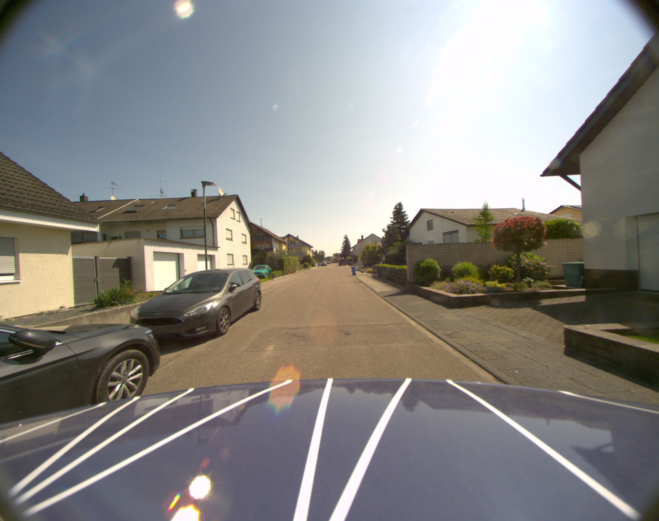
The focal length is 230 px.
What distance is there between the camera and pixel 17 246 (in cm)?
670

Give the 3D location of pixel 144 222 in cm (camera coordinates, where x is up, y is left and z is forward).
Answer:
(404, 1840, 2290)

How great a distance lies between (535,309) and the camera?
621cm

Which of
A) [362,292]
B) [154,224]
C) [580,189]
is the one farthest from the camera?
[154,224]

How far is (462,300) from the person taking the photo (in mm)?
7135

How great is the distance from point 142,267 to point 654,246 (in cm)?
1797

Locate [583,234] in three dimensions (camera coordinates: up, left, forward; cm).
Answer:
(93, -838, 767)

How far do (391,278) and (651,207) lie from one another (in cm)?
1026

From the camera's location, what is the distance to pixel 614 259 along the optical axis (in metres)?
6.88

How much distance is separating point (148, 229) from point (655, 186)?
33708 mm

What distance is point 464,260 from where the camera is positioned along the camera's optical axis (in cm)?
1064

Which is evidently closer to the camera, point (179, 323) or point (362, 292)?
point (179, 323)

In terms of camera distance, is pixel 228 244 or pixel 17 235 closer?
pixel 17 235

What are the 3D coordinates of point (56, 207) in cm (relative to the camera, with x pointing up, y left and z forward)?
(187, 920, 775)

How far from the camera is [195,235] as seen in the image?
2397cm

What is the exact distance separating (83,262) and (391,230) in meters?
30.5

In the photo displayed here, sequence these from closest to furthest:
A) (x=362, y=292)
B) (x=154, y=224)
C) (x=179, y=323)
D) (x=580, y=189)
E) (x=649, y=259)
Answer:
(x=179, y=323)
(x=649, y=259)
(x=580, y=189)
(x=362, y=292)
(x=154, y=224)

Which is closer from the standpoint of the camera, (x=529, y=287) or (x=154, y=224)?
(x=529, y=287)

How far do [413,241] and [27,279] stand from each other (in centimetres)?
3260

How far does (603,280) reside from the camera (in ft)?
23.7

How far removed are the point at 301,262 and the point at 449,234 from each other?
35.7m

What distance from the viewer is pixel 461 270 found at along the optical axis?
9308mm

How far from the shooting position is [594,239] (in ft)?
24.3
